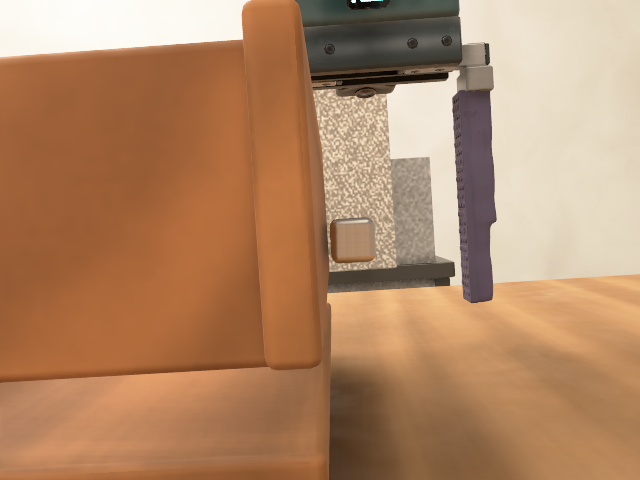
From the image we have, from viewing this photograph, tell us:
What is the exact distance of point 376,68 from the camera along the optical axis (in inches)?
10.06

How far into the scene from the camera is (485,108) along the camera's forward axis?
0.263 meters

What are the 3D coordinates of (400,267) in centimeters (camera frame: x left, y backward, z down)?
(-15.8, -111.8, 5.4)

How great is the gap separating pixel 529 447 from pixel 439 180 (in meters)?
2.413

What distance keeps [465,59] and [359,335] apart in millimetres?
158

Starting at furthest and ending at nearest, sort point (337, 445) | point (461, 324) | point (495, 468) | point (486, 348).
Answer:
1. point (461, 324)
2. point (486, 348)
3. point (337, 445)
4. point (495, 468)

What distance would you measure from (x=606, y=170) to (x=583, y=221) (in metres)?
0.242

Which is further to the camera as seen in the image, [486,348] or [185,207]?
[486,348]

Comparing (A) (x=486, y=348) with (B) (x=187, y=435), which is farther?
(A) (x=486, y=348)

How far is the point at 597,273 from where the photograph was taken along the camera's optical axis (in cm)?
250.3

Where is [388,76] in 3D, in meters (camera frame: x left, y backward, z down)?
(-0.033, -0.274, -0.079)

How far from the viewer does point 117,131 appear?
89 mm

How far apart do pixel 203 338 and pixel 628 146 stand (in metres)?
2.784

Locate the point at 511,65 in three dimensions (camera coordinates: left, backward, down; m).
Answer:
(-0.834, -2.480, -0.760)

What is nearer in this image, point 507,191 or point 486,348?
point 486,348

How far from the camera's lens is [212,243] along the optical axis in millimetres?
89

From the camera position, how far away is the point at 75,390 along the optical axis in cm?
13.7

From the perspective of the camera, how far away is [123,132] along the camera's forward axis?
89mm

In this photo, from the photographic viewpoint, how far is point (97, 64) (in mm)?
88

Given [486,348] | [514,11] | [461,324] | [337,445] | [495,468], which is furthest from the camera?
[514,11]

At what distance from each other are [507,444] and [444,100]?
97.37 inches

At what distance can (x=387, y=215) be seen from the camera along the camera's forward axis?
2.398 feet
